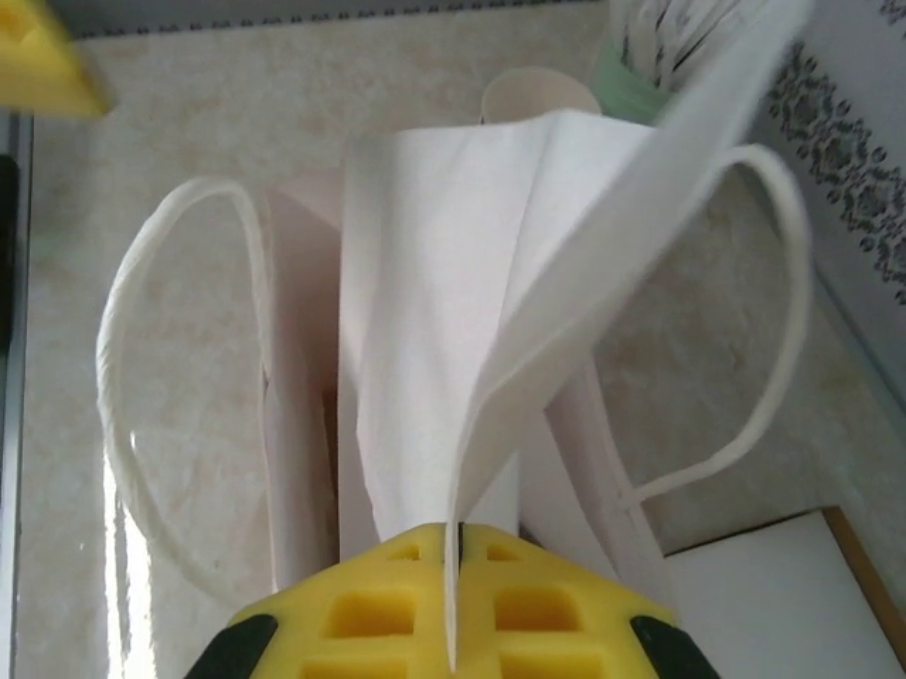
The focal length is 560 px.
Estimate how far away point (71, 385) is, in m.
0.430
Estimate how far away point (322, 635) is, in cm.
6.1
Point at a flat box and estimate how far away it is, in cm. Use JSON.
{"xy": [793, 594], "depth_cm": 42.0}
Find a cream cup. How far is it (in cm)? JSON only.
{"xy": [538, 92], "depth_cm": 42.4}
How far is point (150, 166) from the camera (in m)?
0.529
